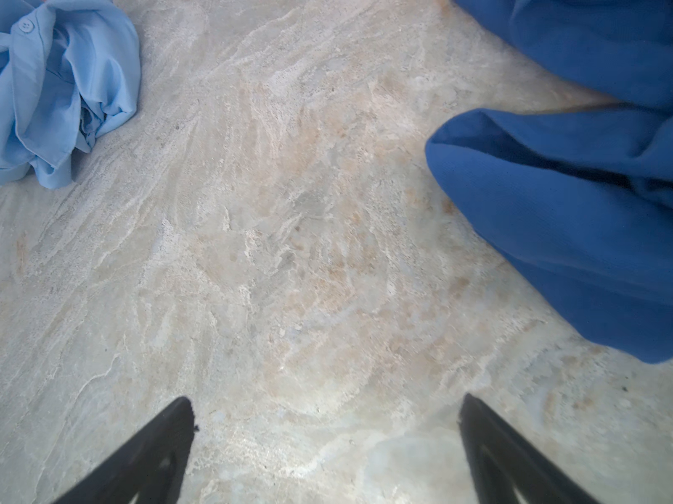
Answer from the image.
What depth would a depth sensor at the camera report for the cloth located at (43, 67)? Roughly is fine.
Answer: 0.31 m.
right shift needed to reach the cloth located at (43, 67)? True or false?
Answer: False.
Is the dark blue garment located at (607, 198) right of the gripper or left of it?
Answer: Right.
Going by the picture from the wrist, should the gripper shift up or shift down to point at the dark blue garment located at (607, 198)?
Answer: Up.
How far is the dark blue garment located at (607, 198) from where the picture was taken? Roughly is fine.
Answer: 0.16 m.
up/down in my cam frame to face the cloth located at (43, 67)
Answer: Up.
